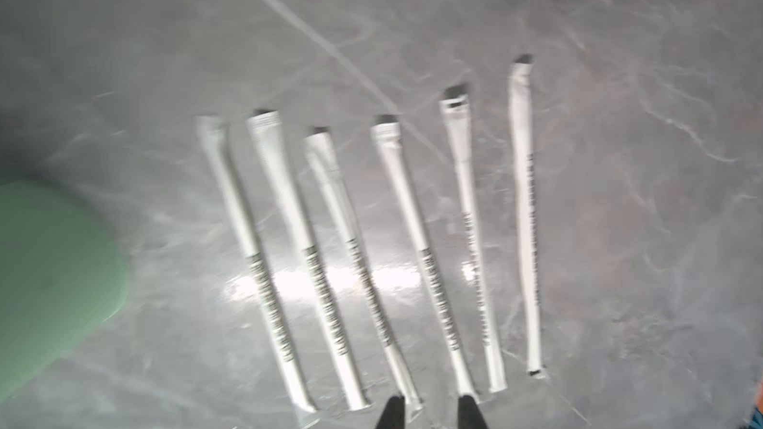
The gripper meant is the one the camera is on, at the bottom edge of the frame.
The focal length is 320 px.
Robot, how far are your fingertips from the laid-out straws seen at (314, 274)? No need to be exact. 0.16 meters in a straight line.
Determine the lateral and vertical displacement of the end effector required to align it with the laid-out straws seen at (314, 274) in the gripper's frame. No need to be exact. The gripper should go 0.08 meters to the left and 0.04 meters down.
